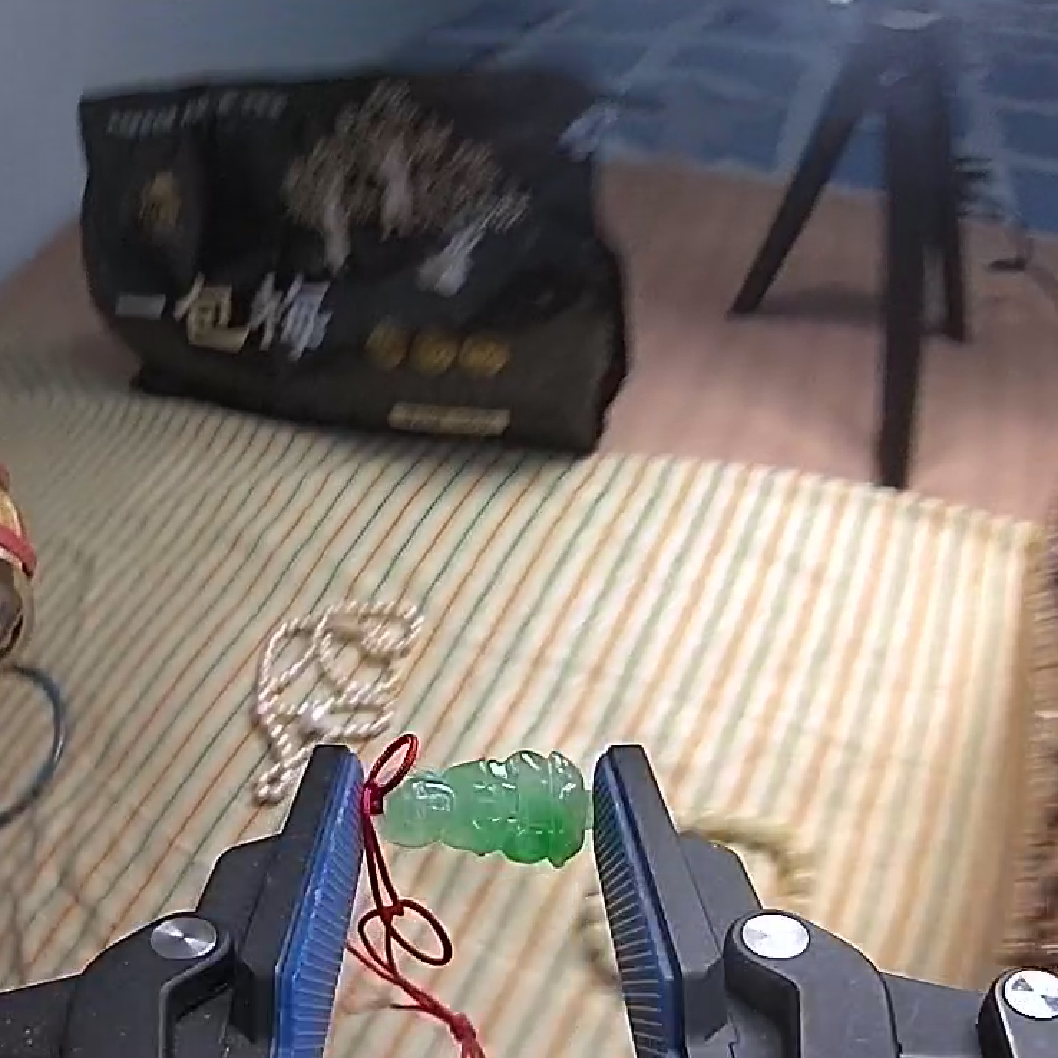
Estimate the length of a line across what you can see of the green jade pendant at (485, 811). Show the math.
True size ≈ 1.4 cm
Opposite edges: (481, 857), (490, 758)
Size in pixels = √((490 - 481)² + (857 - 758)²) = 99 px
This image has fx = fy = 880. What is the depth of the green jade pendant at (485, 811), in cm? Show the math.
Distance from the camera = focal length · true size / size in pixels = 880 · 1.4 / 99 = 12.4 cm
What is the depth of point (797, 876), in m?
0.22
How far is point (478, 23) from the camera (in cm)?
86.0
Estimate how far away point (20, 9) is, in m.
0.46
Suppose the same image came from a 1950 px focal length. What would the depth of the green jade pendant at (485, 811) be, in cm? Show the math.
Distance from the camera = focal length · true size / size in pixels = 1950 · 1.4 / 99 = 27.6 cm
